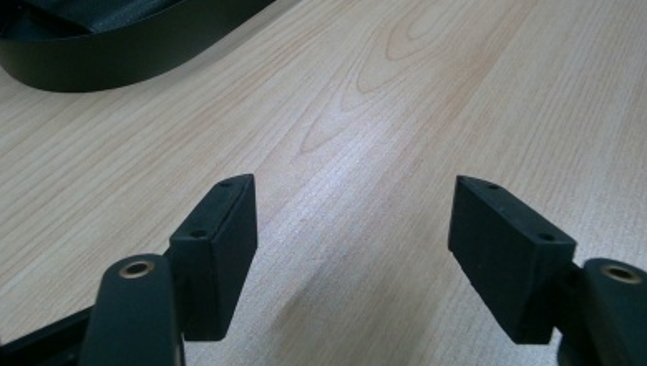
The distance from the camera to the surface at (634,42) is 7.4 in.
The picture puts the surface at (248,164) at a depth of 6.2 in.
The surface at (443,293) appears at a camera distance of 4.8 in.
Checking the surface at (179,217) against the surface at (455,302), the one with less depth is the surface at (455,302).
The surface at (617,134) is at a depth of 6.1 in.
